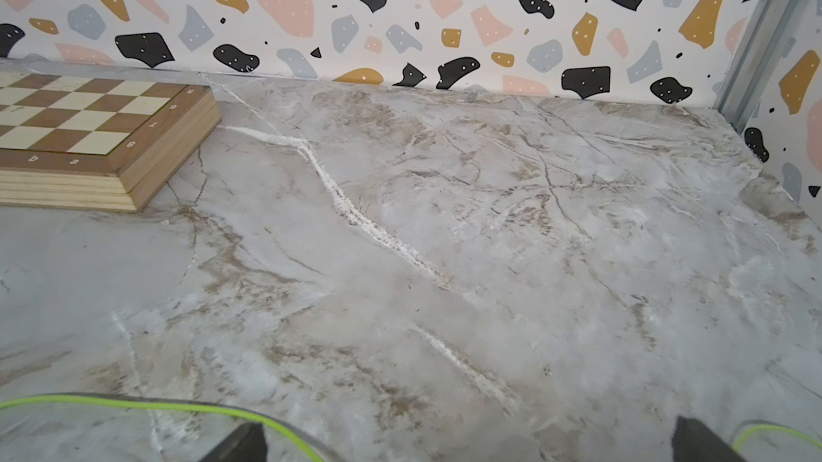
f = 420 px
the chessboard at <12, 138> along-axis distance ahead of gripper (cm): 20
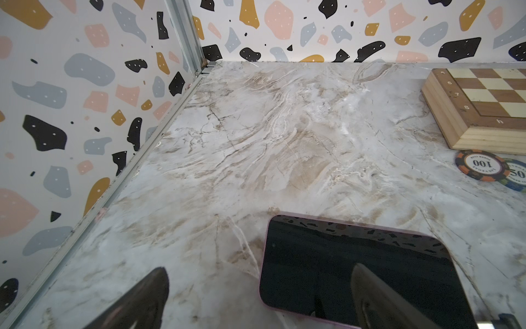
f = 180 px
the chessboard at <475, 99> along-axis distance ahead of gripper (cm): 16
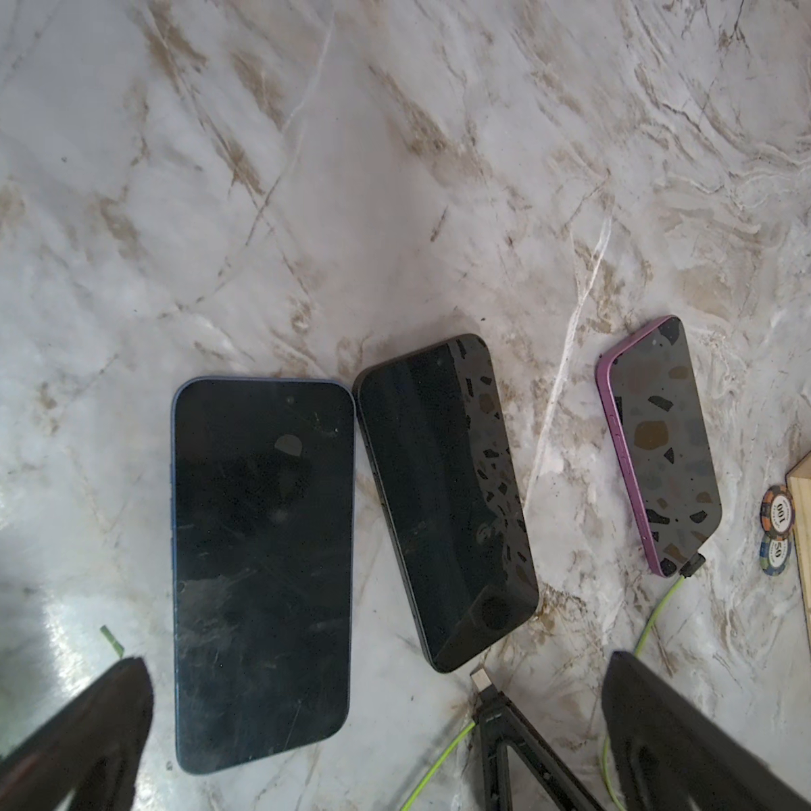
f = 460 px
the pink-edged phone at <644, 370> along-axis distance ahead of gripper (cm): 18
